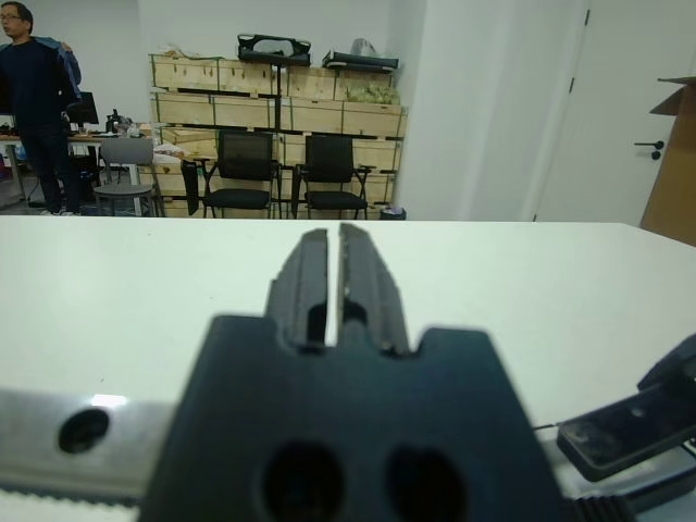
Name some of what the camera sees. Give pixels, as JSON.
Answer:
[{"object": "standing person", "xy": [32, 98]}]

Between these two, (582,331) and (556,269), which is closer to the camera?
(582,331)

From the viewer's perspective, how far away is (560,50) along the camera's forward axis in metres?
2.388

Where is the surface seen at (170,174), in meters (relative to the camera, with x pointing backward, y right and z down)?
(-2.351, -1.188, -0.651)

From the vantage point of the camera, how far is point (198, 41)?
270.3cm

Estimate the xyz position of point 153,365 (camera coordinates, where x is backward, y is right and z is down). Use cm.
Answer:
(-24.0, -13.3, 7.7)

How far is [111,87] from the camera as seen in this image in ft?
9.745

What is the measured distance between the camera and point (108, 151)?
2144 millimetres

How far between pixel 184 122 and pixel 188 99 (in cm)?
16.9

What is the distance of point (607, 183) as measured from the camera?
6.813ft

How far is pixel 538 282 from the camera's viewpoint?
429mm

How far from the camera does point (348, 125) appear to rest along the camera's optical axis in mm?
2627

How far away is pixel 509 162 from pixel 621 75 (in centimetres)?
88.9

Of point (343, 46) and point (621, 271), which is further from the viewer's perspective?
point (343, 46)

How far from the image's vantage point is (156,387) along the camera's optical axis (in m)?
0.219

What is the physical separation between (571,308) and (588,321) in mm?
28

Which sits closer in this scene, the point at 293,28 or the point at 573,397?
the point at 573,397

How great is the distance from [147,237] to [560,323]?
55.2 cm
